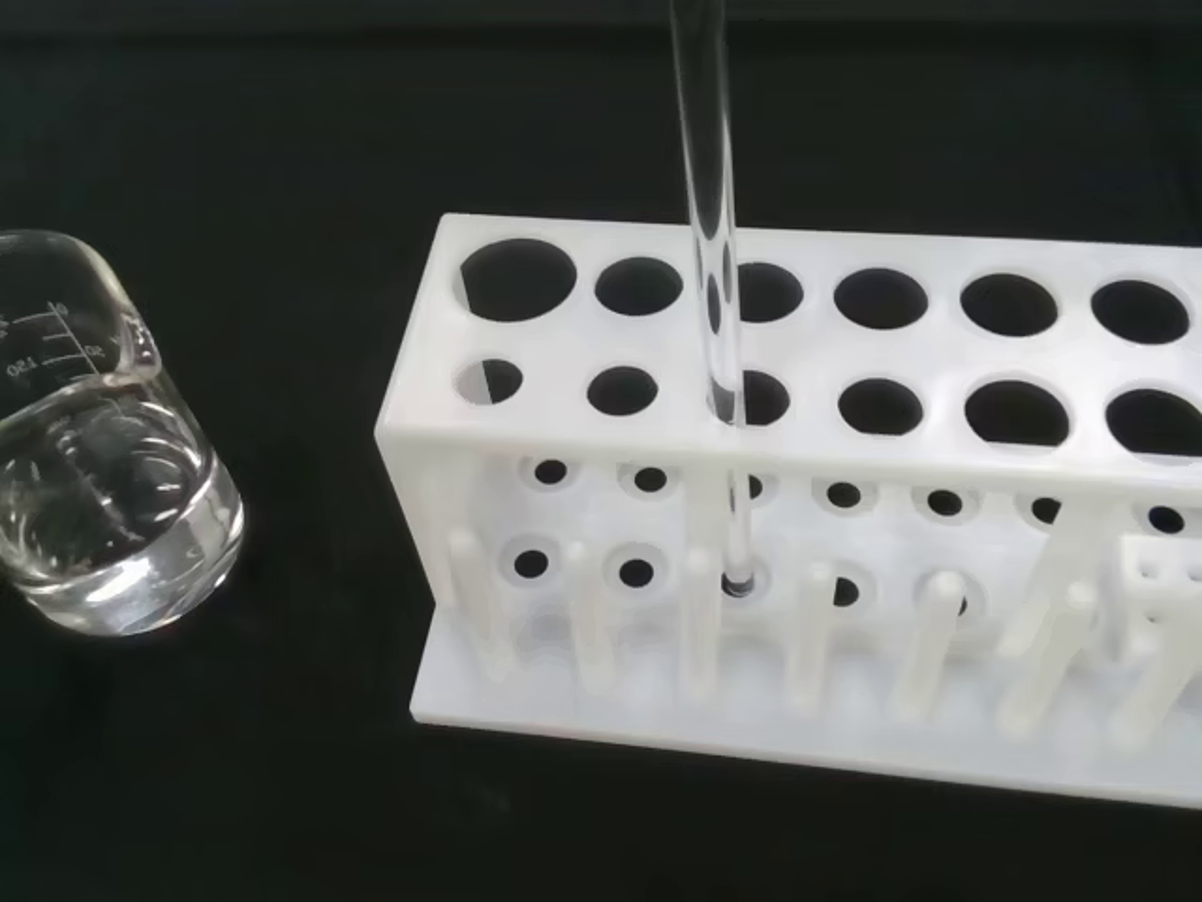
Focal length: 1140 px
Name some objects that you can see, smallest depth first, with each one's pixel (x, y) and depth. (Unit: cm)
1. glass beaker: [119, 515]; 30.9 cm
2. white test tube rack: [955, 528]; 32.6 cm

